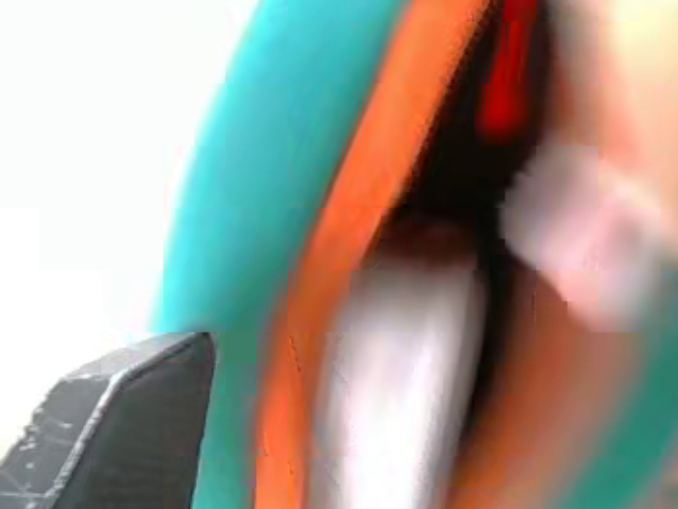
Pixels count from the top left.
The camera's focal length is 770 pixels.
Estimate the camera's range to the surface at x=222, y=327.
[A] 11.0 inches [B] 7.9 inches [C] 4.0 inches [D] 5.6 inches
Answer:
C
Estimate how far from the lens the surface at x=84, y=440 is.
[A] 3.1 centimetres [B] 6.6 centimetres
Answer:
B
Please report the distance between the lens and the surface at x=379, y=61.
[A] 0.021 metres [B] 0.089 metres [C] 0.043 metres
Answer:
B
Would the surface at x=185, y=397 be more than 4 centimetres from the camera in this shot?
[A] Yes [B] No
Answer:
A
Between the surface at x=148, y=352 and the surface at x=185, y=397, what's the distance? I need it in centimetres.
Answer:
0.8 centimetres.
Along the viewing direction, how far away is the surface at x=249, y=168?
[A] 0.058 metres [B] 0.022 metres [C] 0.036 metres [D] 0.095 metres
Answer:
D
